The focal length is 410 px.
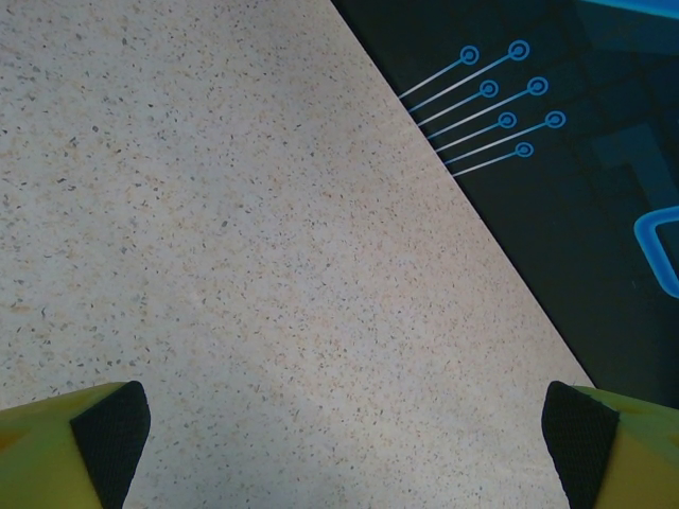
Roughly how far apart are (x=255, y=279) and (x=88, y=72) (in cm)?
17.2

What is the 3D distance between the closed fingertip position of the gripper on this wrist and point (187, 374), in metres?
0.21

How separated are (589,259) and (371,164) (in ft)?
0.93

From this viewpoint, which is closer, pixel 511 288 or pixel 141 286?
pixel 141 286

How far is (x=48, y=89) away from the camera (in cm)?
24.3

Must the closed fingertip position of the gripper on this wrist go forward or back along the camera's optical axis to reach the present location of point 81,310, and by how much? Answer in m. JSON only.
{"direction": "forward", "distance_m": 0.144}

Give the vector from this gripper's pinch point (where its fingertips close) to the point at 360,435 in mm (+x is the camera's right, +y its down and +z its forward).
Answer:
(16, 119, 254)

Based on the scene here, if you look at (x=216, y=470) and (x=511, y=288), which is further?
(x=511, y=288)

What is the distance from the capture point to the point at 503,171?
0.45m

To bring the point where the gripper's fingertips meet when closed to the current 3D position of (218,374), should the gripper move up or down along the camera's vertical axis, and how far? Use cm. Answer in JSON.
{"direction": "down", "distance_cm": 4.8}

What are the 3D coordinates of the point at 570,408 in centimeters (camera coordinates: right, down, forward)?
(4.7, 3.2, 8.3)

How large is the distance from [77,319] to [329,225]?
0.20 meters

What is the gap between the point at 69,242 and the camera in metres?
0.24

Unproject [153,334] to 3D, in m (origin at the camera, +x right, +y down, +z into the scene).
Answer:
(-0.117, 0.051, 0.259)

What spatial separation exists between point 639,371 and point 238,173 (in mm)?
598

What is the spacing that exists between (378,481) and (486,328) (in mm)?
218

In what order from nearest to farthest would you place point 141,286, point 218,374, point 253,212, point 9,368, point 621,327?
point 9,368 < point 141,286 < point 218,374 < point 253,212 < point 621,327

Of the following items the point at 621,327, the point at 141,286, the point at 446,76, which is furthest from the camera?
the point at 621,327

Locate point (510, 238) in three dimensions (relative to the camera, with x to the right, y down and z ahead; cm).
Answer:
(21.3, -2.0, 51.1)

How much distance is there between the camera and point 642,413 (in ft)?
0.25

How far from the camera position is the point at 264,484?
290mm

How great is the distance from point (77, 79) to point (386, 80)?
11.51 inches

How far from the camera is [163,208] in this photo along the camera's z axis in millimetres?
275

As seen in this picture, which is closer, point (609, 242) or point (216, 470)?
point (216, 470)

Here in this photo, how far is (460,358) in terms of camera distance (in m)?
0.44

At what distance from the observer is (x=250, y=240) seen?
12.22 inches

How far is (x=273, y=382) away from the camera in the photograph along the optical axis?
30.5cm
